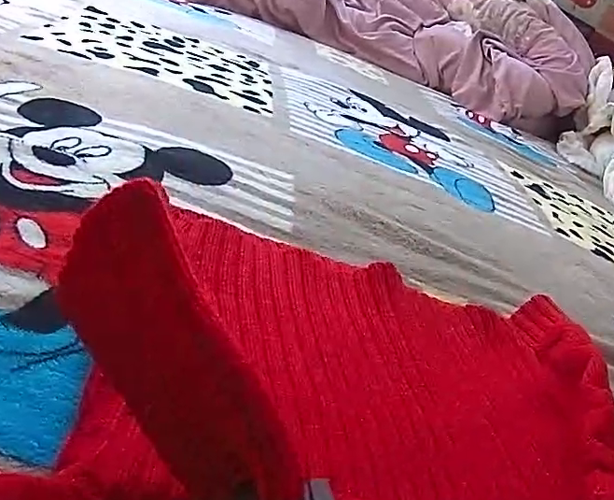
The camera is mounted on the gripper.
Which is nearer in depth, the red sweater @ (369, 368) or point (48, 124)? The red sweater @ (369, 368).
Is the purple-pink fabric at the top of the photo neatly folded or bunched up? It is bunched up in a loose heap.
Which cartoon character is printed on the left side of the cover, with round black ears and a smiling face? It is Mickey Mouse.
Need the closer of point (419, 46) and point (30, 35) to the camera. Looks like point (30, 35).
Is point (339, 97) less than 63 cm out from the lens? no
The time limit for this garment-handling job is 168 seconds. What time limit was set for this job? The time limit is 168 seconds.
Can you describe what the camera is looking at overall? The camera is looking across a soft beige cover printed with cartoon mice, stripes and spotted patches. A red ribbed knit garment fills much of the foreground. Rumpled pinkish and whitish fabrics lie toward the far side.
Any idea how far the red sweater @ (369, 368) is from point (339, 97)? I'd say 66 cm.
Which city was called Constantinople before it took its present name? Istanbul was formerly called Constantinople.
